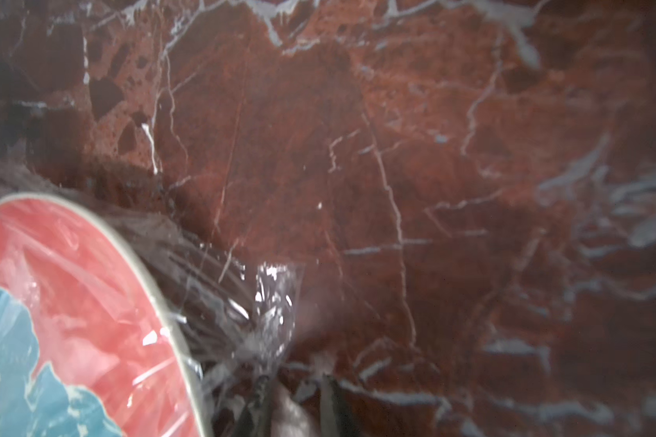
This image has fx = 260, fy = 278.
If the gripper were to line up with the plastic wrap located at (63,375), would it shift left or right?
left
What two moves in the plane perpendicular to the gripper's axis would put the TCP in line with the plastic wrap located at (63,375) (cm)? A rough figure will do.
left: 12, down: 3
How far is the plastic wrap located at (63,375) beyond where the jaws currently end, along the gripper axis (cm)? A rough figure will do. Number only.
3
